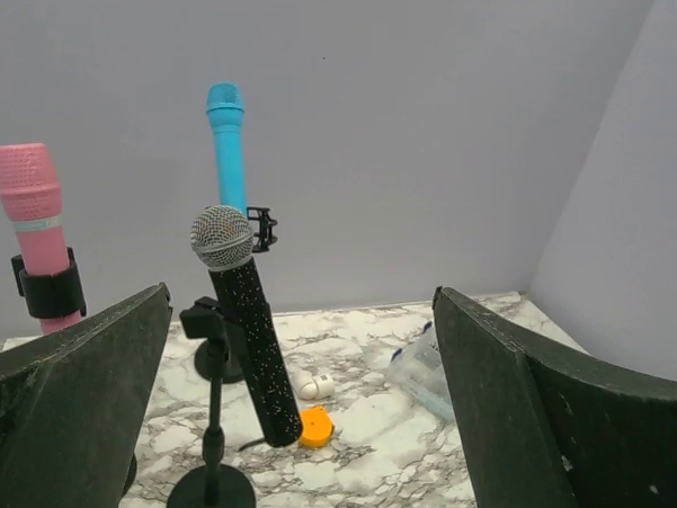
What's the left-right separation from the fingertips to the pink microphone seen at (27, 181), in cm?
left: 22.9
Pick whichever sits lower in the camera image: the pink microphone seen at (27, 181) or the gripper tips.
the gripper tips
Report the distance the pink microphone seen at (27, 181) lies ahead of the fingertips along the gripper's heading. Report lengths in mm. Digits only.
182
